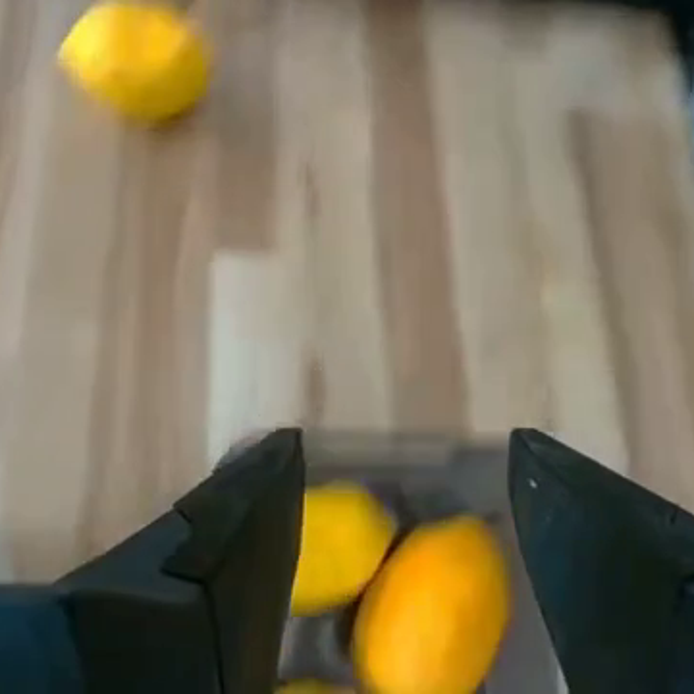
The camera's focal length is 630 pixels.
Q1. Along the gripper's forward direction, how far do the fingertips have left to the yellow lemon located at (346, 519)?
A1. Approximately 117 mm.

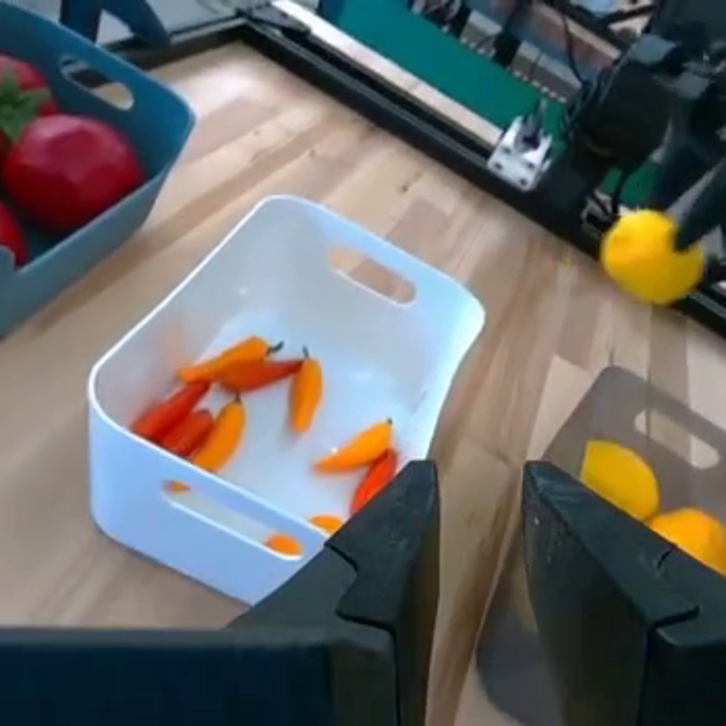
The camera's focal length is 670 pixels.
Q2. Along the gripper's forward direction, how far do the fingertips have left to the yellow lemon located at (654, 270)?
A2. Approximately 299 mm.

